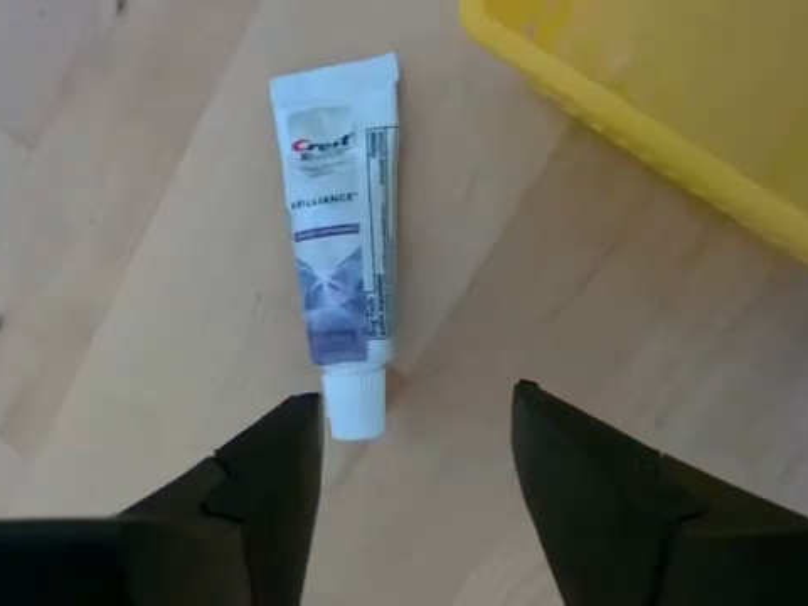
[request] Up or down in my own frame, to aim at the toothpaste tube?
[reply] up
[request] Along the gripper's pointing direction, would the toothpaste tube lie beyond a 20 mm advance? (Y/N)
[reply] Y
[request] Tell me which way, left or right, the TCP should go for the toothpaste tube.
[reply] left
